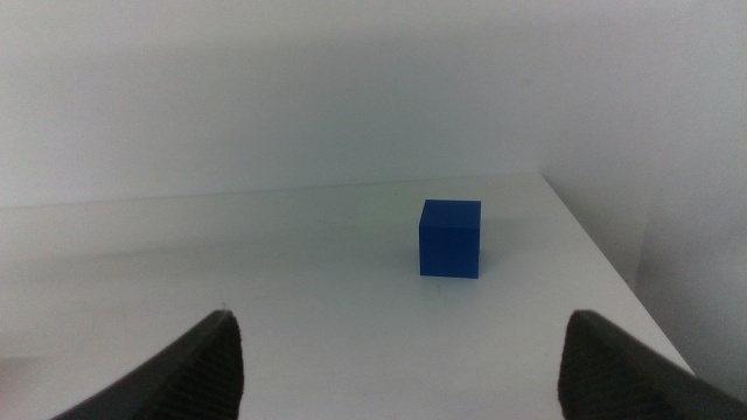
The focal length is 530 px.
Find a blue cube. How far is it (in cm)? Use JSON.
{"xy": [449, 219], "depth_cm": 44.8}
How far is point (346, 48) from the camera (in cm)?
58.3
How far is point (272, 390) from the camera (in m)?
0.353
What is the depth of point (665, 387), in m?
0.083
